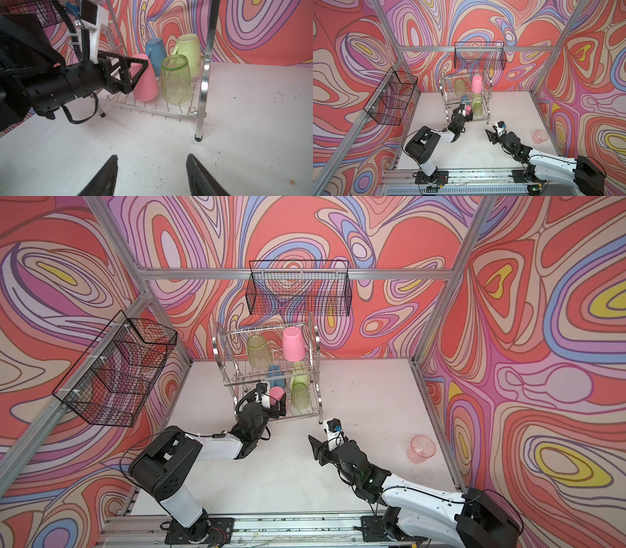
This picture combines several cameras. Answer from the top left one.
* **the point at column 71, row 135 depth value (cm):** 35.0
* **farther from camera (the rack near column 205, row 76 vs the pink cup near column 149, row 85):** pink cup
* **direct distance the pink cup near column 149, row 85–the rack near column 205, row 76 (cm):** 14.3
